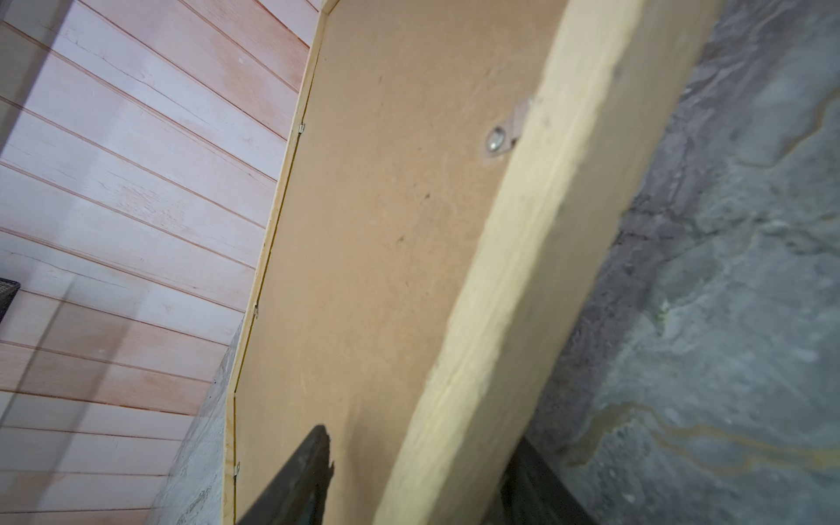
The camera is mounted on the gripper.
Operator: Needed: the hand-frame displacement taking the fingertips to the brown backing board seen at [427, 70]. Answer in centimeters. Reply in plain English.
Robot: Approximately 0.7 cm to the right, 10.0 cm up and 5.6 cm forward.
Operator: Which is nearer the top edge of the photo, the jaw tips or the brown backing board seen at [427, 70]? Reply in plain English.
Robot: The brown backing board seen at [427, 70] is nearer the top of the photo than the jaw tips.
